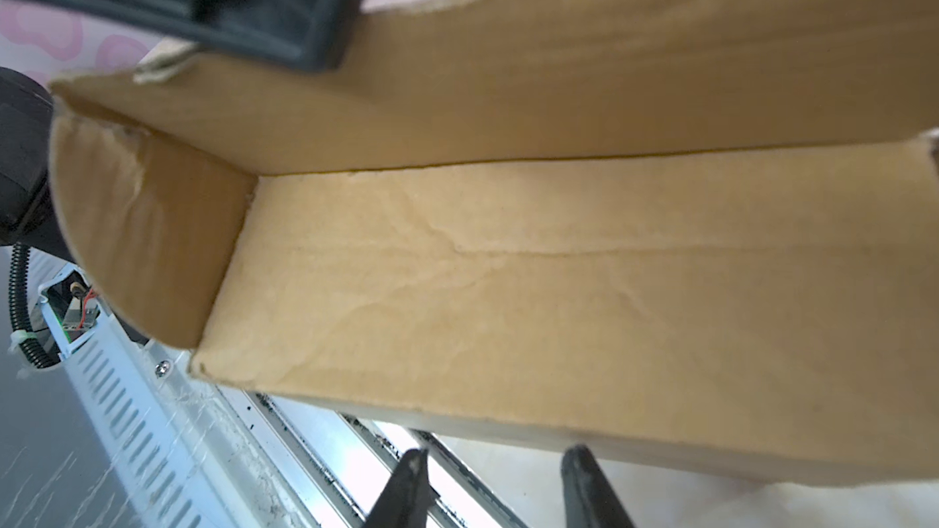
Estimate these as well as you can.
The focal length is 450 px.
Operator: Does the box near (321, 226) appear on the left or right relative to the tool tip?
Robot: Left.
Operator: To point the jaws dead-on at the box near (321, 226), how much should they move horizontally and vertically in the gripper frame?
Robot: Left: 42 millimeters, up: 38 millimeters.
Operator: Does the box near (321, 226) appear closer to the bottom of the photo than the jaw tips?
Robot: No.
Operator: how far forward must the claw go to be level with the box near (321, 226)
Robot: 33 millimeters.
